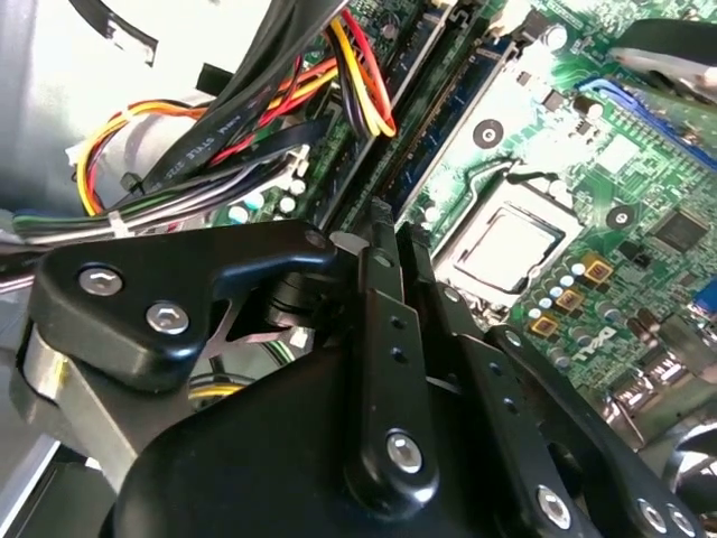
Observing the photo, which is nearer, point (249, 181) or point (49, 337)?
point (49, 337)

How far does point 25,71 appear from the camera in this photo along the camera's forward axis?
0.173m

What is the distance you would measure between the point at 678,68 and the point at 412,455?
0.116 metres

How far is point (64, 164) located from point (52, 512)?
15.5 cm

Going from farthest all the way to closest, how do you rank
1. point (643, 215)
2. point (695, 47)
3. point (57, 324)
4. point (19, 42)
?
point (643, 215), point (19, 42), point (695, 47), point (57, 324)

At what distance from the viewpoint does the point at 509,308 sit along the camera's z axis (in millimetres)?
214

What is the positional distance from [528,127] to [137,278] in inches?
5.93

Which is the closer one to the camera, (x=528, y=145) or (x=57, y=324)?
(x=57, y=324)

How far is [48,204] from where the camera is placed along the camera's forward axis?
205 mm

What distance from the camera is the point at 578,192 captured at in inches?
7.30

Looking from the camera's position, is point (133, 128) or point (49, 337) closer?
point (49, 337)

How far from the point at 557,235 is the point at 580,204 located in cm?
1.6

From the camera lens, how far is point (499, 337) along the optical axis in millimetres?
114

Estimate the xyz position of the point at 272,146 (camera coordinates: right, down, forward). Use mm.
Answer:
(-23, -33, 123)

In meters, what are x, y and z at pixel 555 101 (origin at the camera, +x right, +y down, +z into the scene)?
(0.074, -0.062, 0.165)

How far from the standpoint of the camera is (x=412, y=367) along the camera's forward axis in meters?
0.082

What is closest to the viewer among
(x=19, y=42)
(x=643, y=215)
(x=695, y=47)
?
(x=695, y=47)

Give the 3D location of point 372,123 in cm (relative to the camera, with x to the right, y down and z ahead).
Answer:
(0.4, -3.4, 10.5)

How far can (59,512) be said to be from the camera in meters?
0.197

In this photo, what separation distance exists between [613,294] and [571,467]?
0.150 m

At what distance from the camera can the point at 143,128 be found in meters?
0.183

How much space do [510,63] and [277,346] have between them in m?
0.160

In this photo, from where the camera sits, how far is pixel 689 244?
0.200m
